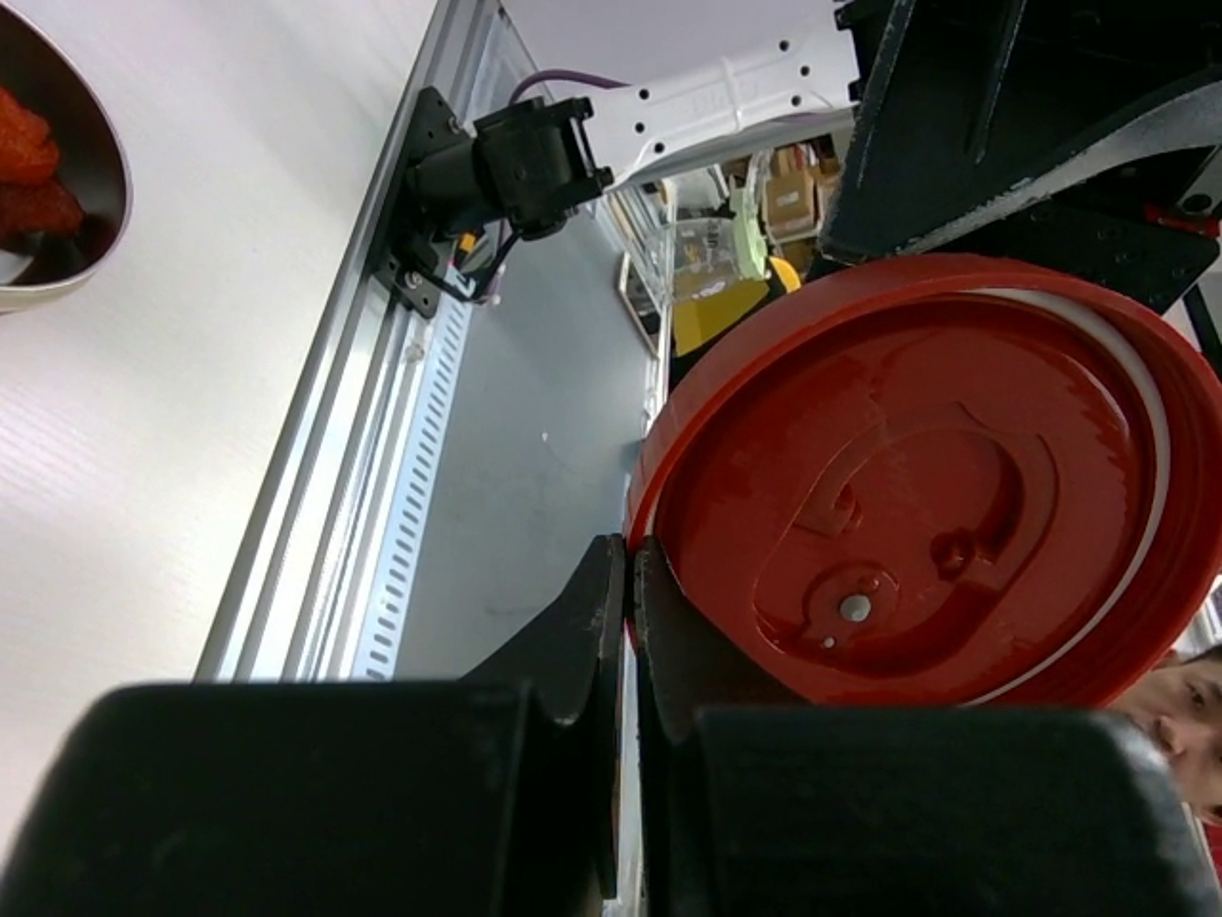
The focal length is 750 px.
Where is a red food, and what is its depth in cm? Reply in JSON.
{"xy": [31, 209], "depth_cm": 28.5}
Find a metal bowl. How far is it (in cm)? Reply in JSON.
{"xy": [35, 71], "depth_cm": 28.2}
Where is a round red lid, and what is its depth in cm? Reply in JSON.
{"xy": [927, 486], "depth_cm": 14.5}
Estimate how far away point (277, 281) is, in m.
0.441
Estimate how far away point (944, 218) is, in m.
0.139
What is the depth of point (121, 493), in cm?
33.6
